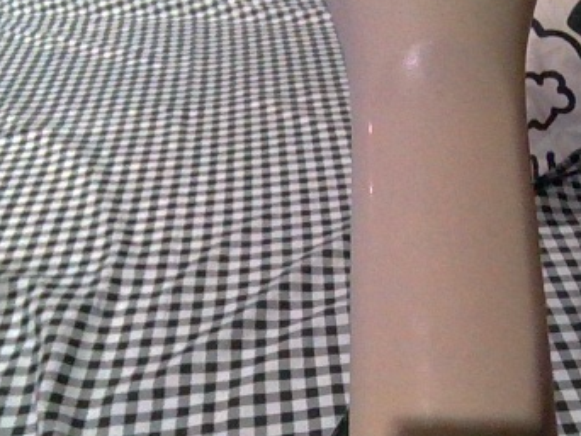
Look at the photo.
real distance the spot at pixel [95, 160] to the spot at pixel [187, 319] ... 356 millimeters
the spot at pixel [72, 5] z distance from camera ... 1404 millimeters
camera-to-spot at pixel [95, 160] distance ... 920 millimeters
closer to camera (the spot at pixel [495, 419] vs the spot at pixel [101, 214]) ... the spot at pixel [495, 419]
